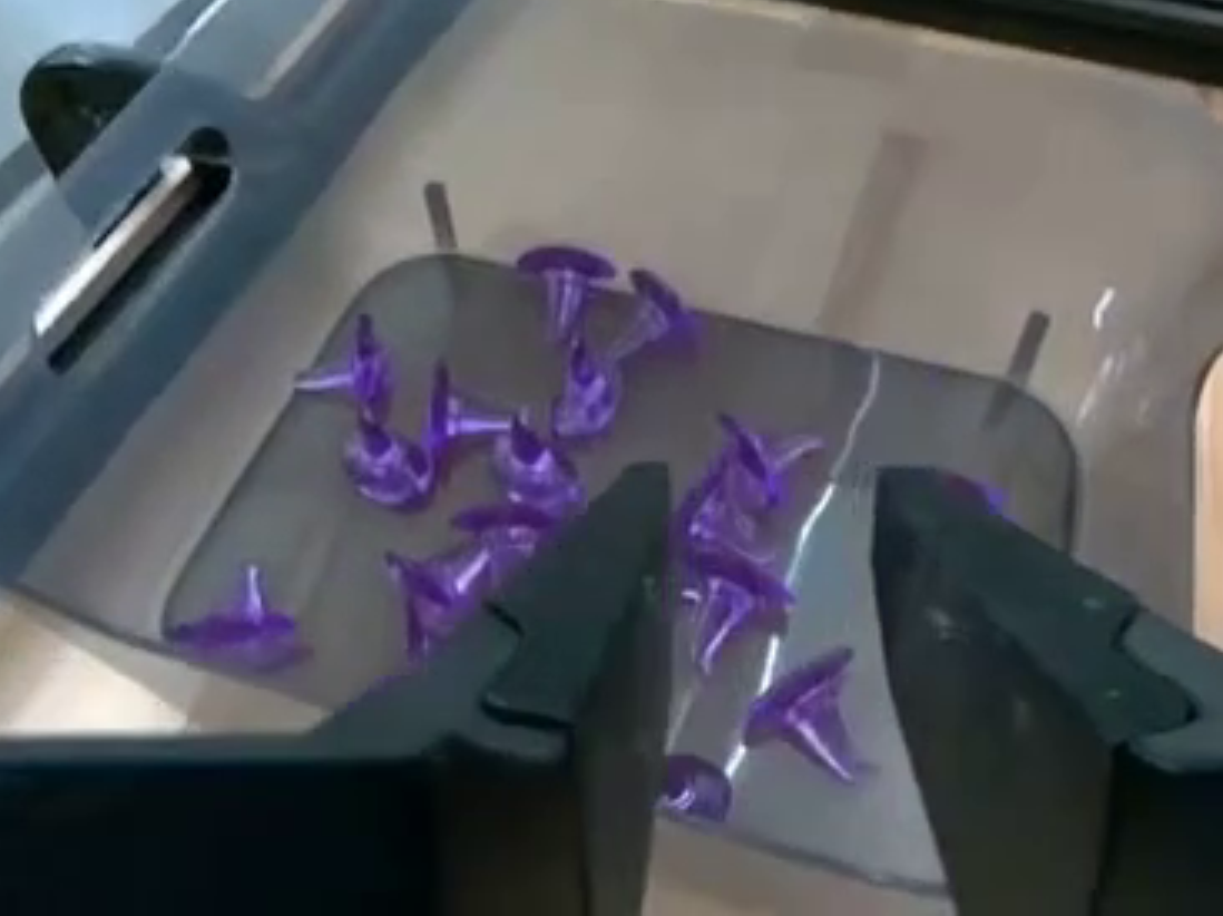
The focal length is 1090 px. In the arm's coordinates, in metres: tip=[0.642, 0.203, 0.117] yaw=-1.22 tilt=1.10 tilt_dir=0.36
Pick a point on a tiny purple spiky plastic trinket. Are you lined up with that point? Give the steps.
Tiny purple spiky plastic trinket: pixel (359, 376)
Where the gripper would land if it went straight down: (749, 832)
Offset right in the image ≈ -0.084 m
Offset up in the image ≈ 0.099 m
Image right, in the arm's axes = (cos(yaw), sin(yaw)) = (cos(-1.22), sin(-1.22)) = (0.344, -0.939)
Image up, in the arm's axes = (-sin(yaw), cos(yaw)) = (0.939, 0.344)
Move = offset right * image right + offset up * image up = -0.084 * (0.344, -0.939) + 0.099 * (0.939, 0.344) = (0.064, 0.113) m
New position = tip + move = (0.642, 0.203) + (0.064, 0.113) = (0.706, 0.316) m
Distance to move = sqrt(0.064^2 + 0.113^2) = 0.130 m
Lined up (within 0.02 m)? 0.130 >= 0.02, so no
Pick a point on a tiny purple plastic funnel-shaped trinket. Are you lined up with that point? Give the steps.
Tiny purple plastic funnel-shaped trinket: pixel (796, 717)
Where the gripper would land if it went straight down: (749, 832)
Offset right in the image ≈ 0.010 m
Offset up in the image ≈ 0.023 m
Image right, in the arm's axes = (cos(yaw), sin(yaw)) = (cos(-1.22), sin(-1.22)) = (0.344, -0.939)
Image up, in the arm's axes = (-sin(yaw), cos(yaw)) = (0.939, 0.344)
Move = offset right * image right + offset up * image up = 0.010 * (0.344, -0.939) + 0.023 * (0.939, 0.344) = (0.025, -0.001) m
New position = tip + move = (0.642, 0.203) + (0.025, -0.001) = (0.667, 0.202) m
Distance to move = sqrt(0.025^2 + (-0.001)^2) = 0.025 m
Lined up (within 0.02 m)? 0.025 >= 0.02, so no
